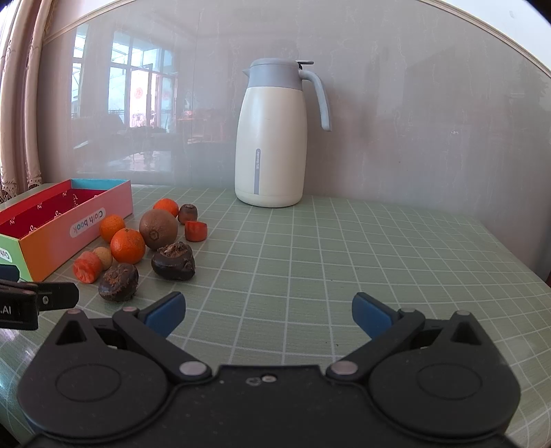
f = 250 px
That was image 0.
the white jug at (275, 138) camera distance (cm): 39
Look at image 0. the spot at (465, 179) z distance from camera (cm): 48
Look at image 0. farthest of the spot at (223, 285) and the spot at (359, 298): spot at (223, 285)
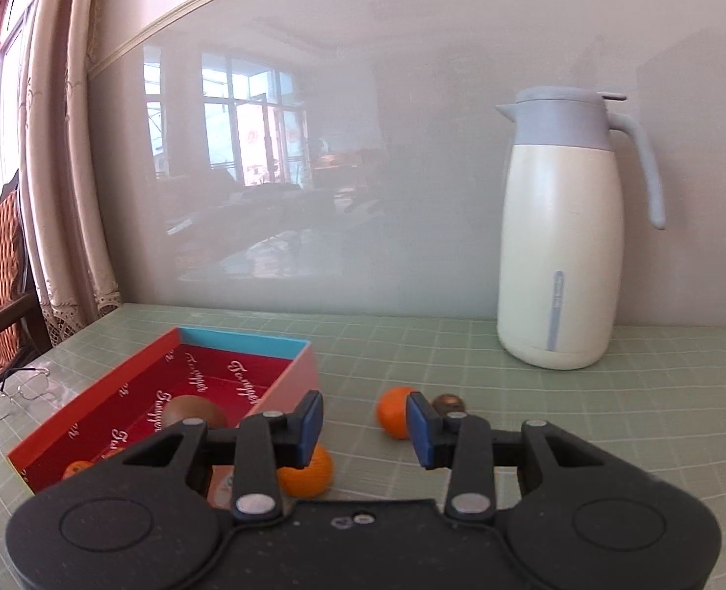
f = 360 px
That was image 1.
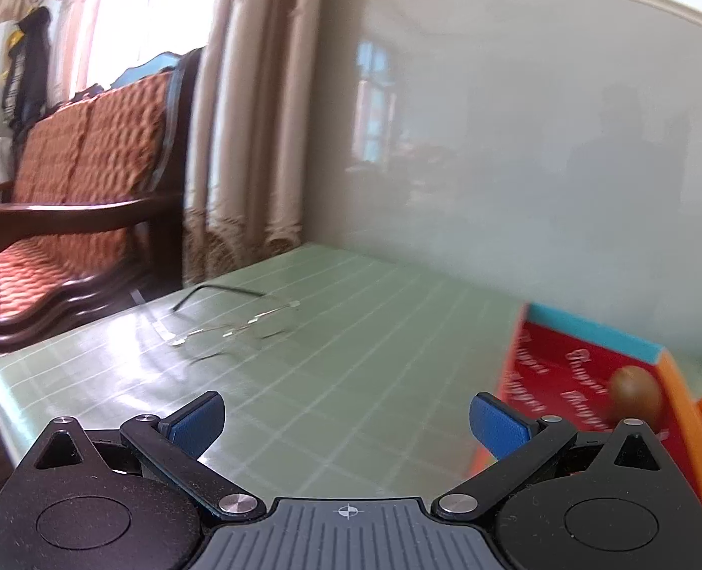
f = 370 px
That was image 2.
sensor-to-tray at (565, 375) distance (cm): 32
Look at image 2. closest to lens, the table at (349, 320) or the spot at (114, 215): table at (349, 320)
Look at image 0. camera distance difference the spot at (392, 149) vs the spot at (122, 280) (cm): 30
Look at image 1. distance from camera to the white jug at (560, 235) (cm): 28
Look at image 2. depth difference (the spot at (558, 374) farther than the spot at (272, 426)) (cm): 10
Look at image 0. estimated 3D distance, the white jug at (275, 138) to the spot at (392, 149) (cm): 27
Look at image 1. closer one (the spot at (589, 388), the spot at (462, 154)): spot at (589, 388)
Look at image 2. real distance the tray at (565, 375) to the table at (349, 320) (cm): 23
